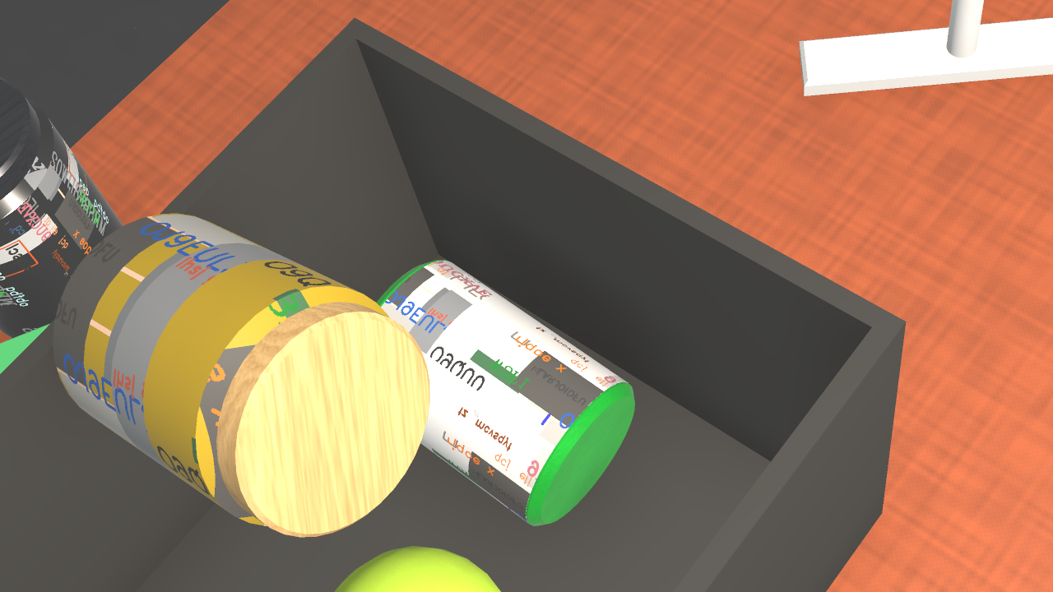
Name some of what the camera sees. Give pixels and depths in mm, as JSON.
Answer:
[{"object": "jar", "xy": [243, 372], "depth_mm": 481}]

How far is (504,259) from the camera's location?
69.8 centimetres

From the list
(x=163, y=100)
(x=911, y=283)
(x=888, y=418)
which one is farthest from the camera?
(x=163, y=100)

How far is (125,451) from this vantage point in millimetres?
628

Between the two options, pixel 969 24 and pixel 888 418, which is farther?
pixel 969 24

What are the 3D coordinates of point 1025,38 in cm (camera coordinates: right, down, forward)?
(25.2, -13.0, 75.7)

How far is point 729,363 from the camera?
61.7cm

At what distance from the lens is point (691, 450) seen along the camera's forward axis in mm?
681

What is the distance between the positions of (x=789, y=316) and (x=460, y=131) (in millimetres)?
160

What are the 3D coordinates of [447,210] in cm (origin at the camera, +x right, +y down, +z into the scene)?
(-3.7, -4.0, 69.9)

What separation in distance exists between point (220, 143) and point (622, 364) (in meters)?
0.268

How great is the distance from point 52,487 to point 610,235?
245mm

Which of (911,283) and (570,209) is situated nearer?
(570,209)

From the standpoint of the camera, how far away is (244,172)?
1.968ft

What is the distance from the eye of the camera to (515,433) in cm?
61.9

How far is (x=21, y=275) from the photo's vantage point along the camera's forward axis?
0.708 meters

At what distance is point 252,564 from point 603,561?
161 mm

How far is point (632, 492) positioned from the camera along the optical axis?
67.4 centimetres
